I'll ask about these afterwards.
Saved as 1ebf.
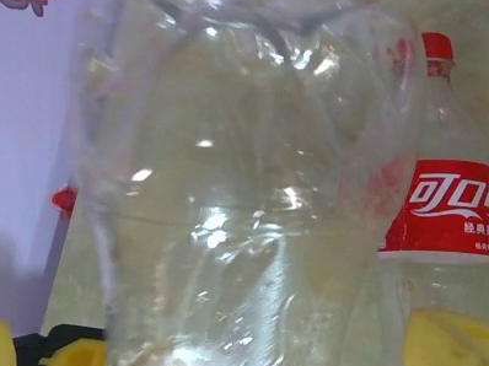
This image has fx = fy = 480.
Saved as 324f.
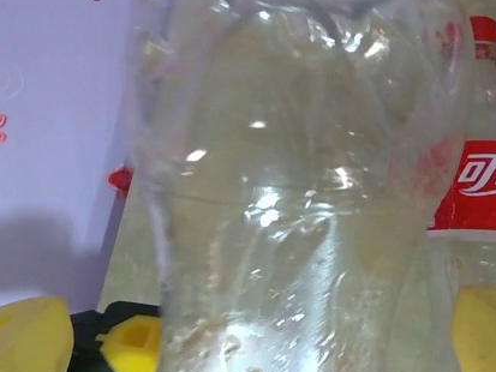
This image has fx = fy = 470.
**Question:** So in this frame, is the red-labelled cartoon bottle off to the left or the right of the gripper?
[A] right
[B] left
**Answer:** A

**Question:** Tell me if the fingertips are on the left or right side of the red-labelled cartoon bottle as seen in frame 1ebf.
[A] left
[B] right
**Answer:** A

